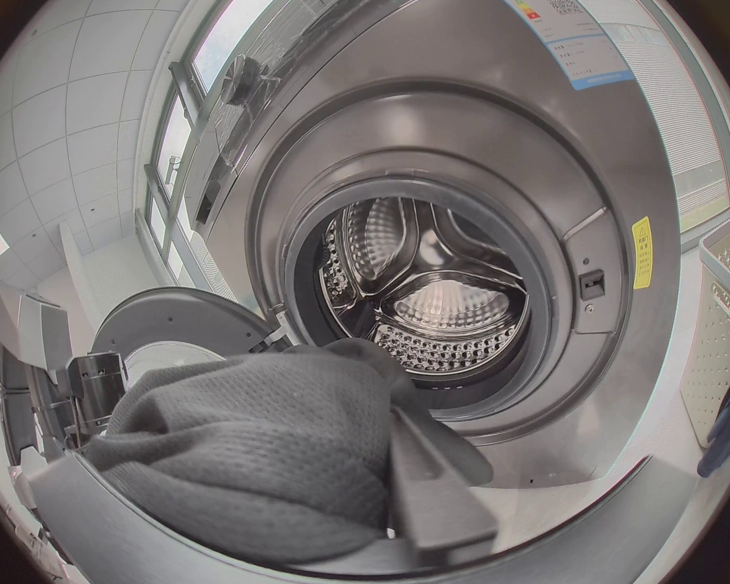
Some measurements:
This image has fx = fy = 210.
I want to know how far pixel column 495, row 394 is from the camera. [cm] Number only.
21
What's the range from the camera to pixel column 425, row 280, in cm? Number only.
49
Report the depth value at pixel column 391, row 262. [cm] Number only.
51
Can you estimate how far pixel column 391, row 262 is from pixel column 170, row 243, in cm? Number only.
335
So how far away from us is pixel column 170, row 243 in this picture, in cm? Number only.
222
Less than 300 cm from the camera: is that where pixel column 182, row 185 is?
Yep
